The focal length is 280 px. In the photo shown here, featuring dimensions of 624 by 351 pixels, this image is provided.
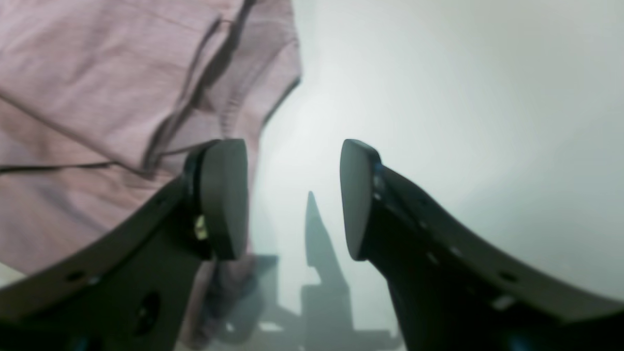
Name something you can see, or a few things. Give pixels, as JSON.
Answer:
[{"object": "T-shirt", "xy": [106, 93]}]

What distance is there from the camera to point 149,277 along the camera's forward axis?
0.065 metres

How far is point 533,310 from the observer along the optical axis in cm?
4.4

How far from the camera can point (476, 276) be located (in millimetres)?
52

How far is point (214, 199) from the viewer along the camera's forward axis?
0.263 ft

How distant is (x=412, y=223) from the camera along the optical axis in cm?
6.6

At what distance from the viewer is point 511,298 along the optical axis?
47 mm

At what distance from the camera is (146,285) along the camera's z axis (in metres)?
0.064
